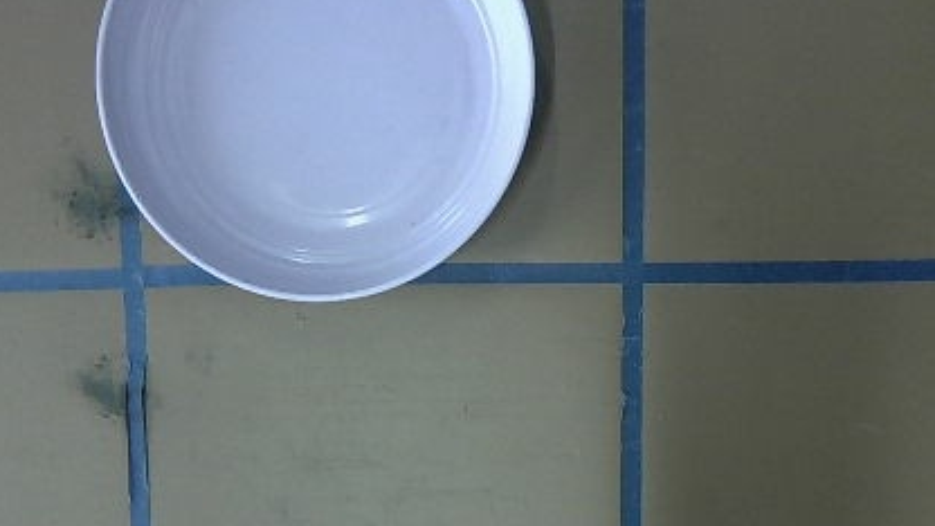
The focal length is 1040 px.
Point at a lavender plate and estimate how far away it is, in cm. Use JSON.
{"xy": [318, 73], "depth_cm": 48.7}
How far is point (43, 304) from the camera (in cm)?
50.8
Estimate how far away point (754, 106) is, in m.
0.477
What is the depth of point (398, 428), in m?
0.502
